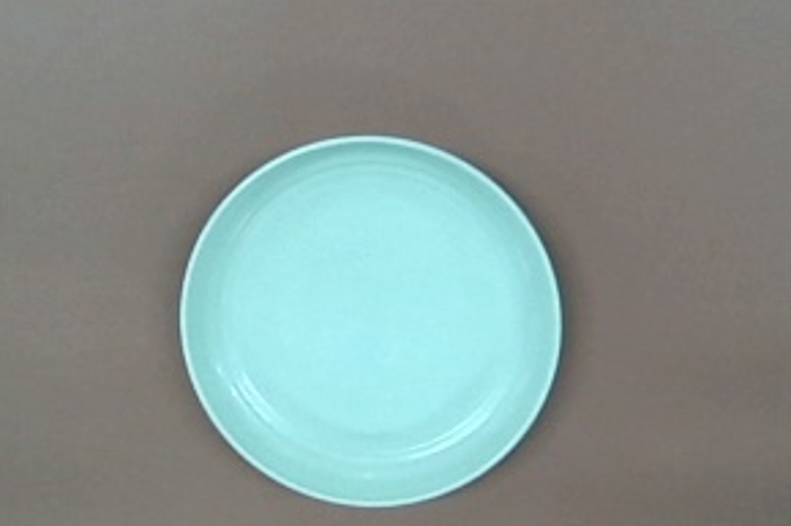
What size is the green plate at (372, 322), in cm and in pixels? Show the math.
True size: about 20.0 cm
Edge pixels: (181, 322), (563, 322)
Size in pixels = 563 - 181 = 382 px
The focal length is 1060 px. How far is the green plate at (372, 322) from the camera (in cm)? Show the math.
Distance = focal length * true size / size in pixels = 1060 * 20.0 / 382 = 55.5 cm
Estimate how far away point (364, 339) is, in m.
0.574
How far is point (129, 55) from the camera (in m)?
0.551
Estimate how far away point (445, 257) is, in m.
0.562
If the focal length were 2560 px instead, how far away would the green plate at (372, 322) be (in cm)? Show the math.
Distance = focal length * true size / size in pixels = 2560 * 20.0 / 382 = 134.0 cm
